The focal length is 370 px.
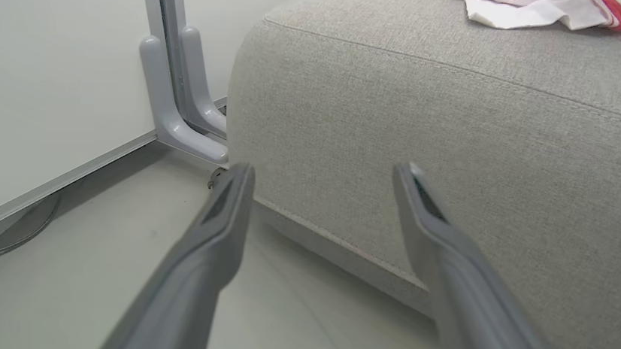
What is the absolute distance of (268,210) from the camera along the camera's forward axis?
1.560 feet

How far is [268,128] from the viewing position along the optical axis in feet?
1.305

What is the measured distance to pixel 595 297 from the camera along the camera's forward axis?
0.870 feet

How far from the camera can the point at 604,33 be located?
0.930 feet

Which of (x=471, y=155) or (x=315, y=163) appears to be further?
(x=315, y=163)

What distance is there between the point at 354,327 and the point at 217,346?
16.4 centimetres

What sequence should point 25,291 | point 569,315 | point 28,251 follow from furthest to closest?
point 28,251 > point 25,291 > point 569,315

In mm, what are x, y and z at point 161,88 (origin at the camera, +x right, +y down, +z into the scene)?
(-254, -148, 634)

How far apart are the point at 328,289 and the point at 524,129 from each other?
0.341 meters

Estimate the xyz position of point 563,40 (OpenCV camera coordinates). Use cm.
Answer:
(20.8, -11.0, 27.6)

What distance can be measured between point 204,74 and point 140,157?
20.2cm

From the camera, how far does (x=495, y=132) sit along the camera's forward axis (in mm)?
263

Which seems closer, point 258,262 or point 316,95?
point 316,95

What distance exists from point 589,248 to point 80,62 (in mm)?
614

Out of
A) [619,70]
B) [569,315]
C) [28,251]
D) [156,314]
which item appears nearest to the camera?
[156,314]

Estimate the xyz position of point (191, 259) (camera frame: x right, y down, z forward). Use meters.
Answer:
(-0.024, 0.017, 0.076)

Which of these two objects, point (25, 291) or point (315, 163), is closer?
point (315, 163)

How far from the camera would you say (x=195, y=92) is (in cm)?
69.1

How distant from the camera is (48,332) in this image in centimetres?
45.0

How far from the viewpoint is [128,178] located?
67.4cm

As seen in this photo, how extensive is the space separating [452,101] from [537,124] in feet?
0.203

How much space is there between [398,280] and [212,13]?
0.566 meters

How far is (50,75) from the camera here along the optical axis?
482 millimetres
